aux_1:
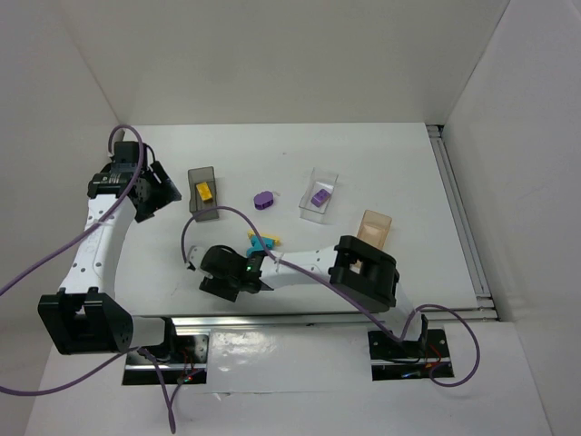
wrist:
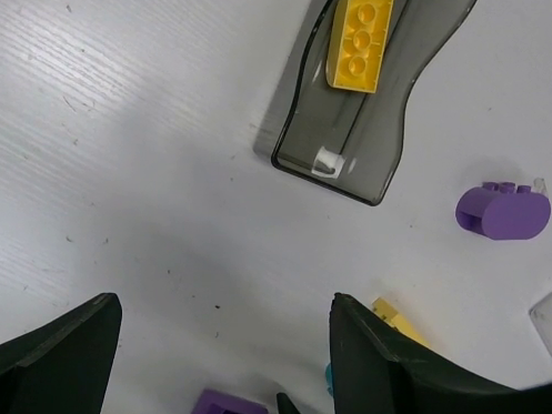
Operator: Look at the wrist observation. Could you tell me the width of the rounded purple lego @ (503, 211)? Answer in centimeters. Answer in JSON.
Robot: {"estimate_cm": 4.6}
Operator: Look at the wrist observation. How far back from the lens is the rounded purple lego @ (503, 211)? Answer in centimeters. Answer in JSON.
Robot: {"estimate_cm": 34.0}
